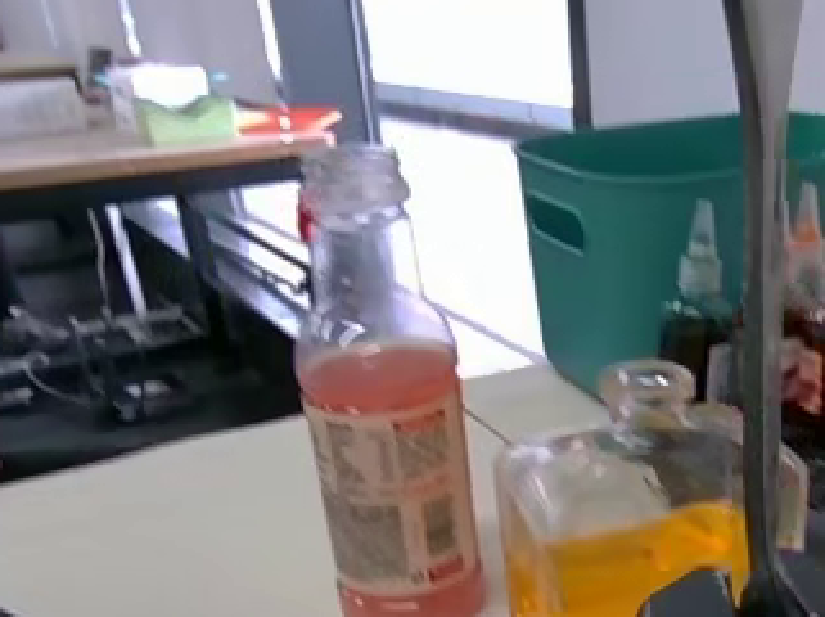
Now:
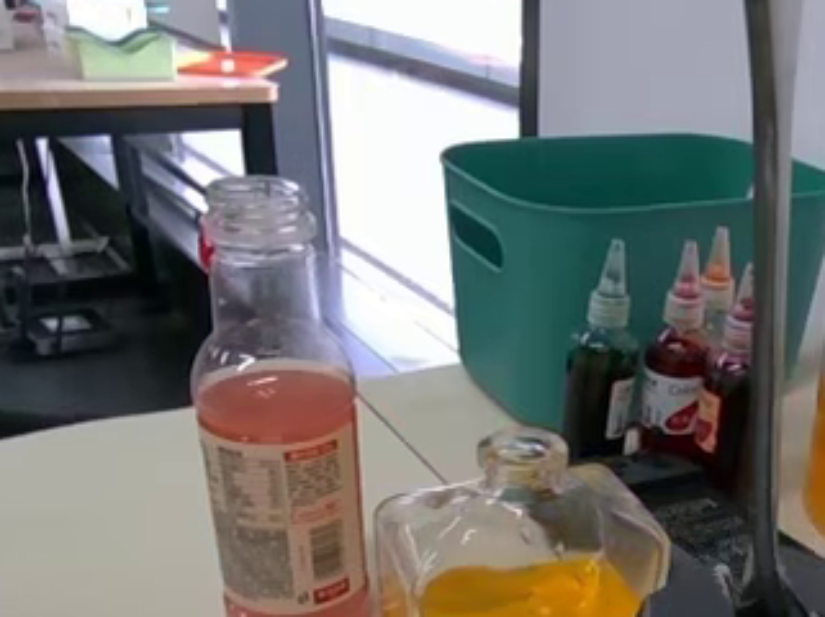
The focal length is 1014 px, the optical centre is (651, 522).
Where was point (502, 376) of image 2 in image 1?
[590, 363]
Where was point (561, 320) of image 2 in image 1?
[649, 294]
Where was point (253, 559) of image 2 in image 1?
[366, 538]
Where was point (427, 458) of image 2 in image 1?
hidden
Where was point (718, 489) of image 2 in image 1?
out of view
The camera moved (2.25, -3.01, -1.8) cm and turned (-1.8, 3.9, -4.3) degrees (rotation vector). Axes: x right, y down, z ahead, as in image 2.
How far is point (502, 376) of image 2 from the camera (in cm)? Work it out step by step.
Same point in image 1: (590, 363)
Lens distortion: small
Without the rotation = (590, 363) rotated by (1.8, -3.9, 4.3) degrees = (533, 322)
Parallax in y = 322 - 376 = -54 px
Pixels from centre = 322 - 522 = -200 px
Depth = (focal length · move down - pixels from centre · move ahead) / parallax = (1014 · (-3.01) - (-200) · (-1.8)) / (-54) = (-3052.14 - 360) / (-54) = -3412.14 / (-54) = 63.2 cm
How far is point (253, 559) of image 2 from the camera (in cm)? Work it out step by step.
Same point in image 1: (366, 538)
Lens distortion: small
Without the rotation = (366, 538) rotated by (1.8, -3.9, 4.3) degrees = (291, 482)
Parallax in y = 482 - 559 = -77 px
Pixels from centre = 482 - 522 = -40 px
Depth = (focal length · move down - pixels from centre · move ahead) / parallax = (1014 · (-3.01) - (-40) · (-1.8)) / (-77) = (-3052.14 - 72) / (-77) = -3124.14 / (-77) = 40.6 cm
